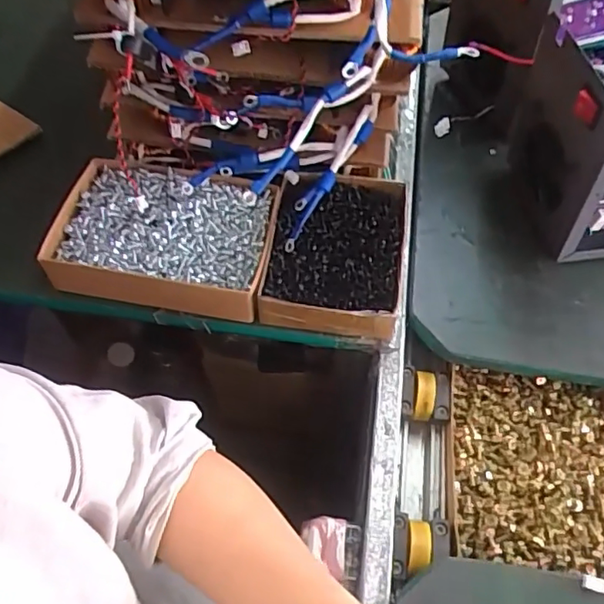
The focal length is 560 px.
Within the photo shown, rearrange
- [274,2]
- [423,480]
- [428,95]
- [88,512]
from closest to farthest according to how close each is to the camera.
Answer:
[88,512] → [274,2] → [423,480] → [428,95]

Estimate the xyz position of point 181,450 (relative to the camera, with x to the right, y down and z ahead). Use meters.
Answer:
(-0.082, 0.101, 0.386)

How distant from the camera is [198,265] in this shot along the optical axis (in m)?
0.554

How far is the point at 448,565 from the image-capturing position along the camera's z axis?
1.449ft

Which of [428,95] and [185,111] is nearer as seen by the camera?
[185,111]

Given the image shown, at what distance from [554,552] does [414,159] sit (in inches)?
17.24

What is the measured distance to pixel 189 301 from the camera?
0.540 meters

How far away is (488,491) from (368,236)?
10.60 inches

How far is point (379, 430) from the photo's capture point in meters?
0.495

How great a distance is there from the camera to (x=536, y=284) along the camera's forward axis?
574 millimetres

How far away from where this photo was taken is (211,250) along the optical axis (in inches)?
22.03

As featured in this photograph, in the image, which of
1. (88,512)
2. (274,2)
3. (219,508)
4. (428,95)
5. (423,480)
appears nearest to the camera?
(88,512)

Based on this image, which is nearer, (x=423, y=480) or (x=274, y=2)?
(x=274, y=2)

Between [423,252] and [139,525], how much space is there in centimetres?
38.3

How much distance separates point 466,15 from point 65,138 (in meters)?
0.505

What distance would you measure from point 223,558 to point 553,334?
36.8 cm

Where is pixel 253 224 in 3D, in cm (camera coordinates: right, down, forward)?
(-5.0, -7.9, 57.8)

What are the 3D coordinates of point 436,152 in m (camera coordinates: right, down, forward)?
(0.168, -0.186, 0.705)

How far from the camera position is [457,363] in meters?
0.551

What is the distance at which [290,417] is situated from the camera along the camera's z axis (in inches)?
38.15

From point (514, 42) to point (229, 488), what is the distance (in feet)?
1.787

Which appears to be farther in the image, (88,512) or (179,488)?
(179,488)

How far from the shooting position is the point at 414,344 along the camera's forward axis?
0.572 meters
